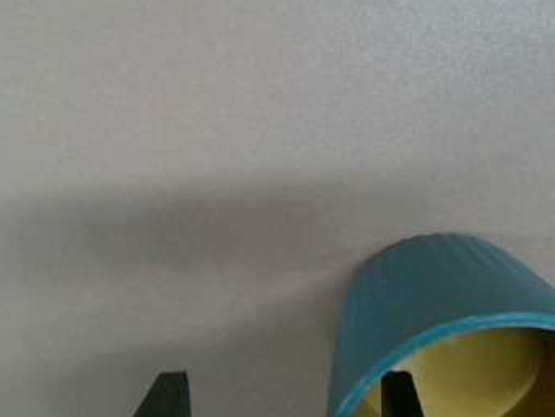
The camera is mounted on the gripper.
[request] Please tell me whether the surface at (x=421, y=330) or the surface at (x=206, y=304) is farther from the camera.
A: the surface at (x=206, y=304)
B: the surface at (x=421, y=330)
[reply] A: the surface at (x=206, y=304)
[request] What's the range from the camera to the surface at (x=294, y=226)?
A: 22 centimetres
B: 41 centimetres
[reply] A: 22 centimetres
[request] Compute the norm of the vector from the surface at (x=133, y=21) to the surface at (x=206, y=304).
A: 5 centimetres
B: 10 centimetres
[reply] B: 10 centimetres
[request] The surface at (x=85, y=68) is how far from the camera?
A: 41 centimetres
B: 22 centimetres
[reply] B: 22 centimetres
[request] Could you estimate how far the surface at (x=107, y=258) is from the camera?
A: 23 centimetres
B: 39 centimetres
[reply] A: 23 centimetres
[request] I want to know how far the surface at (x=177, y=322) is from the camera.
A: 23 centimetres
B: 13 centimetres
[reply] A: 23 centimetres
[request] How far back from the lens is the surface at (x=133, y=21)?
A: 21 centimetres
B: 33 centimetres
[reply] A: 21 centimetres
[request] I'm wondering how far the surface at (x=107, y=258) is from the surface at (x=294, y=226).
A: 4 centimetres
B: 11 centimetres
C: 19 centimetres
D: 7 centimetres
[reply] D: 7 centimetres
